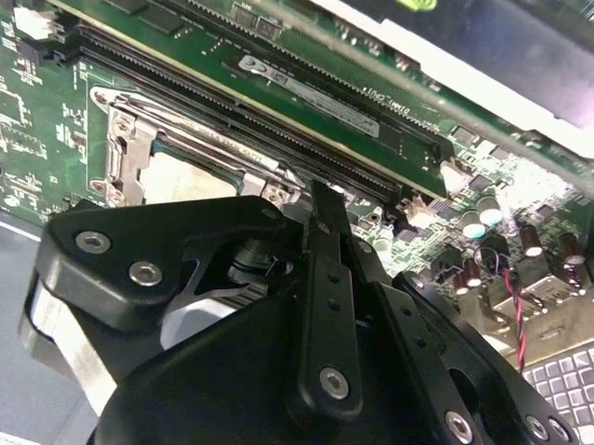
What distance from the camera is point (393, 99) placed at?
12.8cm

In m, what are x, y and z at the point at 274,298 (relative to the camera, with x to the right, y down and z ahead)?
(-0.005, 0.019, 0.088)

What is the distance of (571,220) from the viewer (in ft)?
0.478

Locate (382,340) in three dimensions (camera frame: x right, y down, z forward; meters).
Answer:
(0.021, 0.029, 0.088)

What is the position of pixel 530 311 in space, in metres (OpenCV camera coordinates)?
(0.106, 0.042, 0.165)

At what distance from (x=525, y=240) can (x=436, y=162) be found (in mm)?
60

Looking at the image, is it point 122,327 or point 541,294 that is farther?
point 541,294

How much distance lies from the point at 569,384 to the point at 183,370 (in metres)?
0.233

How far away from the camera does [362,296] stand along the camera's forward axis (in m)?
0.106

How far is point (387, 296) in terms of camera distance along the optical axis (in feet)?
0.317

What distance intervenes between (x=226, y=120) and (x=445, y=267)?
0.114 m

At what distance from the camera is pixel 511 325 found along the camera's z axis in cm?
16.9

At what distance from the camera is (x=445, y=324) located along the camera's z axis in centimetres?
10.6

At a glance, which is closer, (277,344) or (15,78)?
(277,344)

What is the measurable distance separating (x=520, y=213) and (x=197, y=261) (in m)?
0.129

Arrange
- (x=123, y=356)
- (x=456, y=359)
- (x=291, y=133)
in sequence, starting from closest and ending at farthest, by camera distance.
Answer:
1. (x=123, y=356)
2. (x=456, y=359)
3. (x=291, y=133)

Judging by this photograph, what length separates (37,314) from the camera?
7.7 centimetres

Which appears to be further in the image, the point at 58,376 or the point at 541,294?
the point at 58,376

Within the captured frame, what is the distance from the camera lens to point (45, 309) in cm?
7.5

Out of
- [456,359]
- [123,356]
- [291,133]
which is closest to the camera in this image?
[123,356]

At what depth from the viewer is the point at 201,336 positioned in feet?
0.230

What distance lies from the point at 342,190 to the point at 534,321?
0.104 meters

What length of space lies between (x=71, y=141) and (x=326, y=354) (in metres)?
0.166
